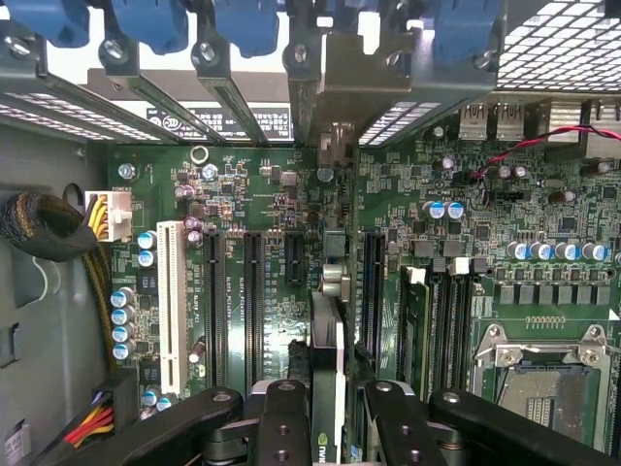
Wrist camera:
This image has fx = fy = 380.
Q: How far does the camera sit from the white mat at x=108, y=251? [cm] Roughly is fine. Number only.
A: Can't see any white mat
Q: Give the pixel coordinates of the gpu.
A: x=328, y=341
